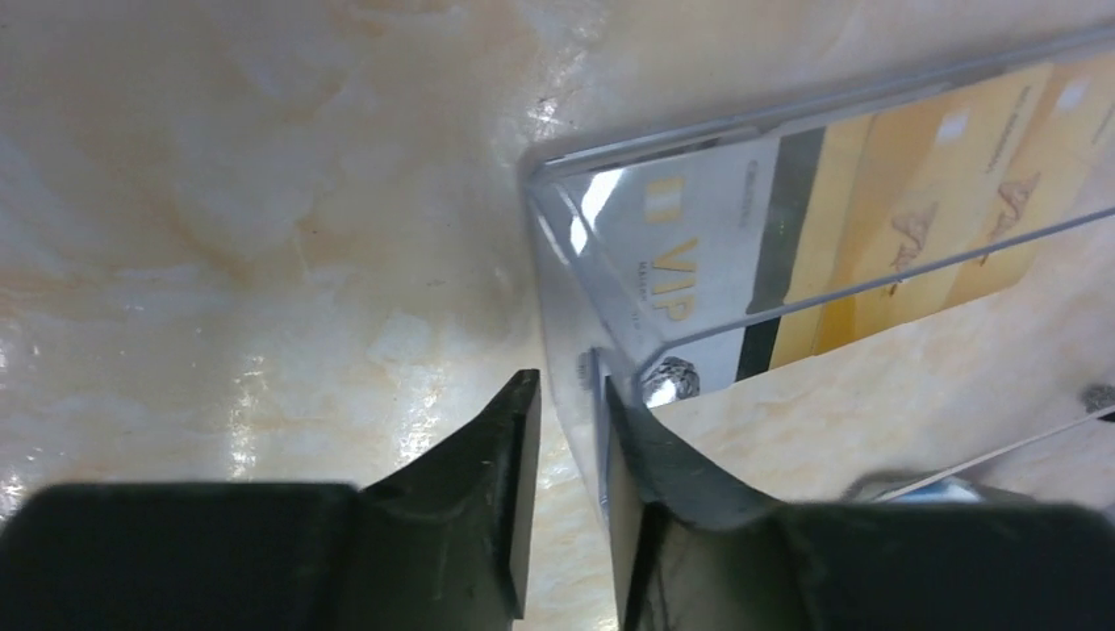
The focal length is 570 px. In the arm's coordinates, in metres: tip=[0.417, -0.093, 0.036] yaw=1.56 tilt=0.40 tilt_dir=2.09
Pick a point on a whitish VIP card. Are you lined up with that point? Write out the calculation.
Whitish VIP card: pixel (684, 250)
Spot straight below the gripper: (544, 345)
Gap right in the image ≈ 0.039 m
Gap up in the image ≈ 0.026 m
Image right, in the arm's axes = (cos(yaw), sin(yaw)) = (cos(1.56), sin(1.56)) = (0.011, 1.000)
Image up, in the arm's axes = (-sin(yaw), cos(yaw)) = (-1.000, 0.011)
Move = gap right · image right + gap up · image up = 0.039 · (0.011, 1.000) + 0.026 · (-1.000, 0.011) = (-0.026, 0.039) m
Target = tip + move = (0.417, -0.093) + (-0.026, 0.039) = (0.391, -0.054) m
Distance to move = √((-0.026)² + 0.039²) = 0.047 m
Lined up (within 0.02 m)? 0.047 ≥ 0.02, so no
